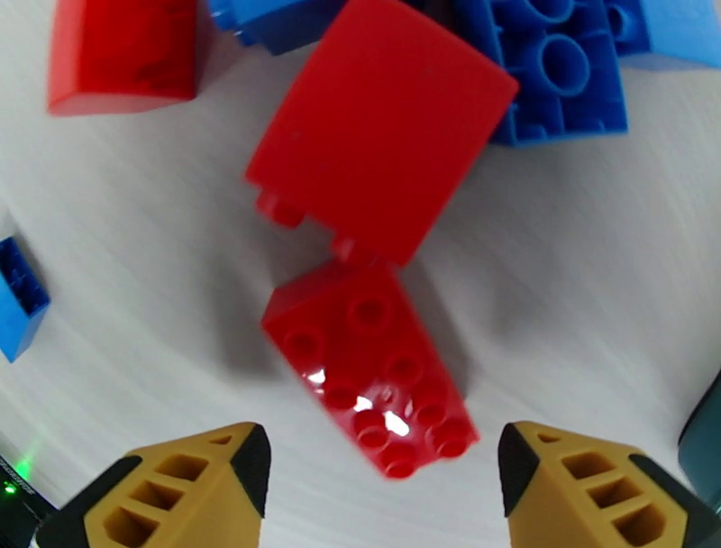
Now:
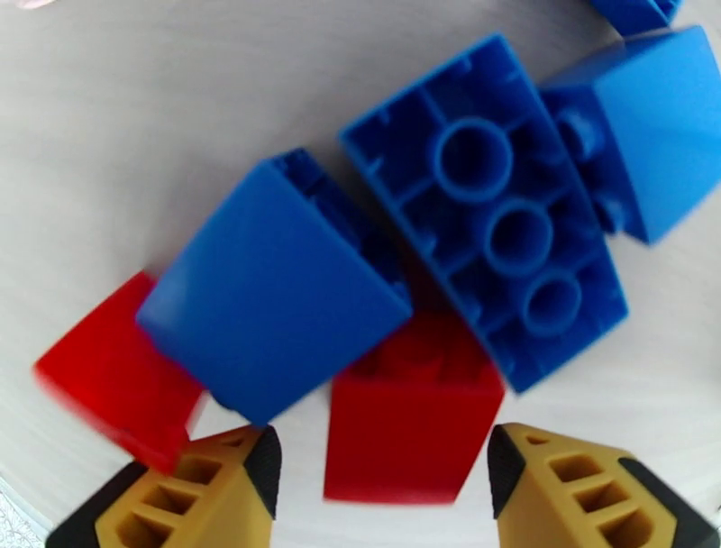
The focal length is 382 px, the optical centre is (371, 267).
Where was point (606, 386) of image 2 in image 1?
[574, 288]
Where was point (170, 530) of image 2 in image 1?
on the gripper
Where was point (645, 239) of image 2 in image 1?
[645, 51]
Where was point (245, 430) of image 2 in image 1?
on the gripper
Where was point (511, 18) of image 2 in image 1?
out of view
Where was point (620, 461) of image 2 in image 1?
on the gripper
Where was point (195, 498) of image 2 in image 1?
on the gripper
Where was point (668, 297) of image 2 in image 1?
[646, 222]
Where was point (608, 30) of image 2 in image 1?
out of view
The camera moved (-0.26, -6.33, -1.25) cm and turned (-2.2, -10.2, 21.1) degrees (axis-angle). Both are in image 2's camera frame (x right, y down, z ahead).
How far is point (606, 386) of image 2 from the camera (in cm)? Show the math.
In image 1: (574, 288)
Lens distortion: too large to triangulate
Estimated depth ≈ 10.4 cm
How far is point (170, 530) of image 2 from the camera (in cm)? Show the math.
In image 1: it moves with the camera, so can't triangulate
Estimated depth ≈ 4.4 cm
